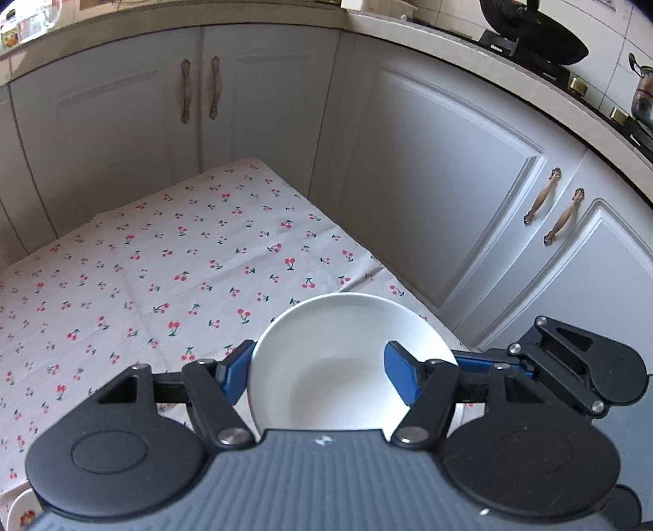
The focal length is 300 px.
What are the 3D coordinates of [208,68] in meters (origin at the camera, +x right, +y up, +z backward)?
(-0.231, 0.416, -0.475)

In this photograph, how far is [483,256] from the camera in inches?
25.16

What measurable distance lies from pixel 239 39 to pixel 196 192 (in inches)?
14.29

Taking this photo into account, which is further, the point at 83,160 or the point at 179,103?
the point at 179,103

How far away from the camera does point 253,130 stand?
26.63 inches

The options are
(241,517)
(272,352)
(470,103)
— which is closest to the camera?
(241,517)

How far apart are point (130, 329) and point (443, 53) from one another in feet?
2.177

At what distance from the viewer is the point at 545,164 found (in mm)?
436

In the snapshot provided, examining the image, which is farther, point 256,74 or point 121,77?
point 256,74

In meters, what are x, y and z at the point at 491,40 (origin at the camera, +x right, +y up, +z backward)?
(0.445, 0.623, -0.529)

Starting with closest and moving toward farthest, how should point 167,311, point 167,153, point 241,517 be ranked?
point 241,517 → point 167,311 → point 167,153

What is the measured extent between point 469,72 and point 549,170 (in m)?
0.250

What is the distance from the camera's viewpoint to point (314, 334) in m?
0.164

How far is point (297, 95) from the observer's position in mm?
686

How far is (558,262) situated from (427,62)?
1.644ft

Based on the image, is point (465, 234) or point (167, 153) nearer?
point (167, 153)

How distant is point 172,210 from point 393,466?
16.47 inches

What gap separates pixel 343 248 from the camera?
0.386m

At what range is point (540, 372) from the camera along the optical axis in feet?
0.413

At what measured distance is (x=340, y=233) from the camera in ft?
1.321

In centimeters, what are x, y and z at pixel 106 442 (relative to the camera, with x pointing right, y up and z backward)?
(-5.0, -3.8, -4.8)

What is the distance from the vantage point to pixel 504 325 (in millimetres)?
653

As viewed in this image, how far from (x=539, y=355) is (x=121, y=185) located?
0.713 meters
